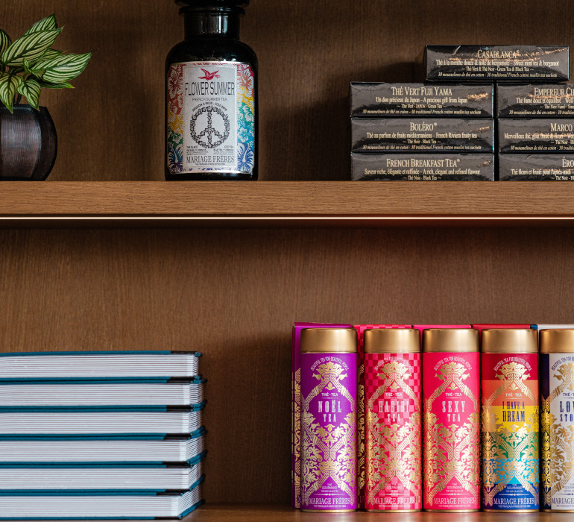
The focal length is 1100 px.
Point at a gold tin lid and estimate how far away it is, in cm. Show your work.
Position in the image: (450, 340)
Opposite edges: (423, 340), (478, 340)
Size in pixels = 478 - 423 = 55 px
True size ~ 6.1 cm
Distance from the camera = focal length * true size / size in pixels = 1100 * 6.1 / 55 = 122.0 cm
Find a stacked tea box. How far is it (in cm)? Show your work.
Position in the image: (422, 132)
Opposite edges: (352, 130), (492, 133)
Size in pixels = sqrt((492 - 352)**2 + (133 - 130)**2) = 140 px
True size ~ 15.3 cm
Distance from the camera = focal length * true size / size in pixels = 1100 * 15.3 / 140 = 120.2 cm
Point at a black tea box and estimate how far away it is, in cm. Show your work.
Position in the image: (422, 100)
Opposite edges: (350, 98), (492, 101)
Size in pixels = sqrt((492 - 350)**2 + (101 - 98)**2) = 142 px
True size ~ 15.6 cm
Distance from the camera = focal length * true size / size in pixels = 1100 * 15.6 / 142 = 120.8 cm
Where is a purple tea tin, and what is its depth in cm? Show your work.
Position in the image: (328, 419)
Opposite edges: (328, 328), (328, 511)
Size in pixels = 511 - 328 = 183 px
True size ~ 20.1 cm
Distance from the camera = focal length * true size / size in pixels = 1100 * 20.1 / 183 = 120.8 cm
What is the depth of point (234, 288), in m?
1.343
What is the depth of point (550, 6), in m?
1.350
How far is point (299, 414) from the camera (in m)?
1.231
